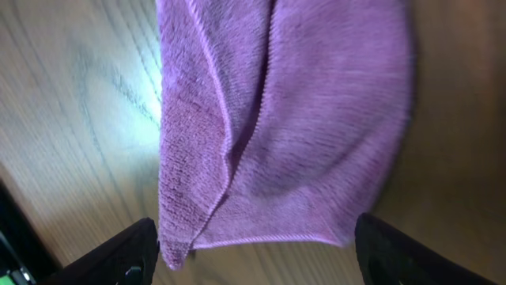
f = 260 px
After a 17 cm push forward along its pointing axis, is the end effector still shy of the purple cloth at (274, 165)?
Nope
lateral delta fingertips to the purple cloth
In centimeters, please.
Right 1.5 cm
